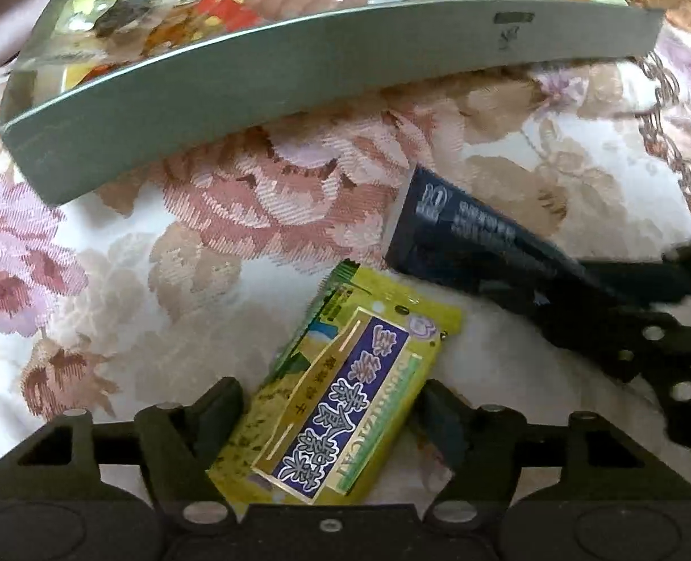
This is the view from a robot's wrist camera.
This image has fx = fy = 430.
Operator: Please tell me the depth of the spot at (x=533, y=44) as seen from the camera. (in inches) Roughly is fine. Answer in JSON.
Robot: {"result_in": 6}
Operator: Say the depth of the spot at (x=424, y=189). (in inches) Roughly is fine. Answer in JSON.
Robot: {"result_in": 6}
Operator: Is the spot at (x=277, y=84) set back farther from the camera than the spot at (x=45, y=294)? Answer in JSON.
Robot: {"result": false}
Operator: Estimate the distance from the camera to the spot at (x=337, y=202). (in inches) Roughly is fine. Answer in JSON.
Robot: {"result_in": 8}
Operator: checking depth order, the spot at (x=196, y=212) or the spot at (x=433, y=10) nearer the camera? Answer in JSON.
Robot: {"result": "spot at (x=433, y=10)"}
